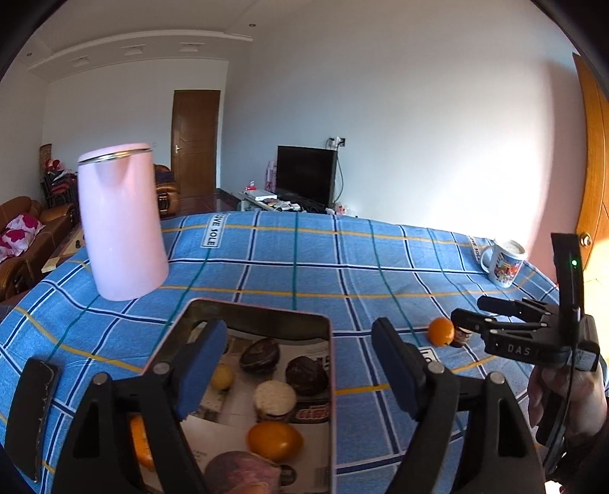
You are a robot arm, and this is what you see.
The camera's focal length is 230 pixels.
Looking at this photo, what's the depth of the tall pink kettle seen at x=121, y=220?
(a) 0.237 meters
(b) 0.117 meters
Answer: a
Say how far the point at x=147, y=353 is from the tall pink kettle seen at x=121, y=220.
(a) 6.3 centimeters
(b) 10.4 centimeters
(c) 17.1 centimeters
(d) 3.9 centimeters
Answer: c
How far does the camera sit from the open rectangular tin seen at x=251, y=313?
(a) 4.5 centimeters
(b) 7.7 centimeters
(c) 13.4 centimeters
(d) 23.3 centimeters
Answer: d
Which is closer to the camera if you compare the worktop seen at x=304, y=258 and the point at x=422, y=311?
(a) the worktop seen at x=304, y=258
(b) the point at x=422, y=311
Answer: b
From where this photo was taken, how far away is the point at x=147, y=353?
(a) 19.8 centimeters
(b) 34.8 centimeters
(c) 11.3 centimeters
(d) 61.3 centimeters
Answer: a
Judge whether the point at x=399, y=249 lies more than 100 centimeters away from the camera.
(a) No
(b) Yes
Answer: a
